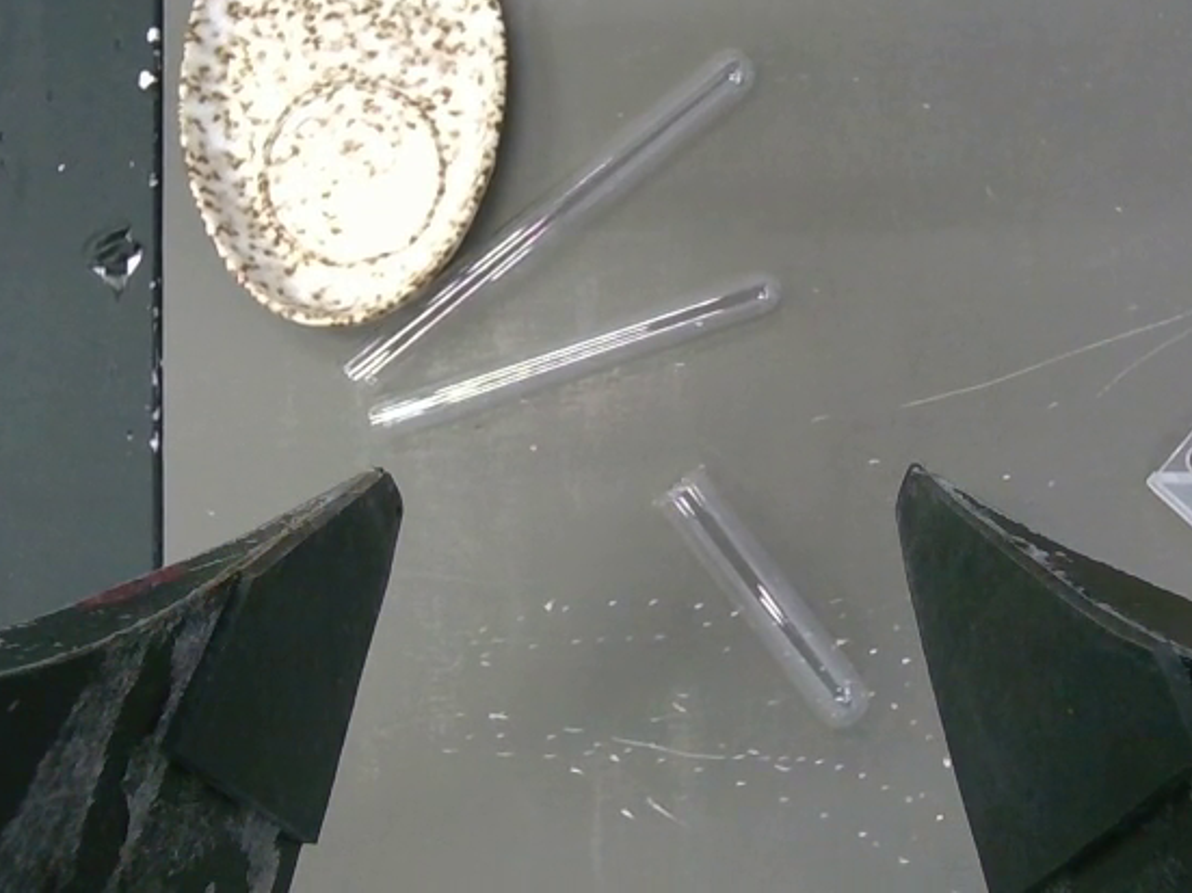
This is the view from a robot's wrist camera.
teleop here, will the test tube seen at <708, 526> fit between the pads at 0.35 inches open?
no
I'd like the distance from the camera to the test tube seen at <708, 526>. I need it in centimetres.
~29.8 centimetres
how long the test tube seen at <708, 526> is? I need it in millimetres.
~102 millimetres
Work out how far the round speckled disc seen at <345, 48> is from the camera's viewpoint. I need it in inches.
~12.0 inches
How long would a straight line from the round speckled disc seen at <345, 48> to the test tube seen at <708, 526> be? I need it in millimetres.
~215 millimetres
